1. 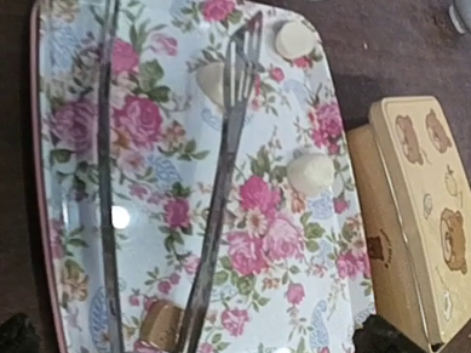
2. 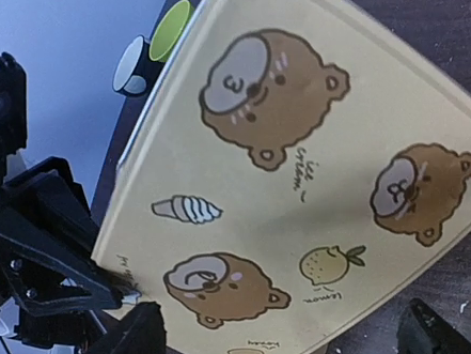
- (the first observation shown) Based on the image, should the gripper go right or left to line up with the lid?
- Right.
